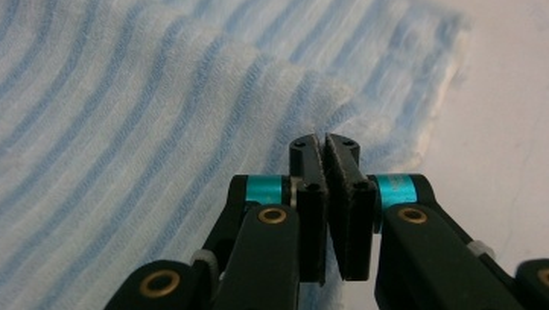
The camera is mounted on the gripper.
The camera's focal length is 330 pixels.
Am I right that point (314, 128) is closer to the camera than point (282, 181), or not?
A) No
B) Yes
A
Is point (426, 146) further back in the scene than point (391, 46)?
A) Yes
B) No
B
Work out whether point (423, 22) or point (265, 213) is the more distant one.
A) point (265, 213)
B) point (423, 22)
B
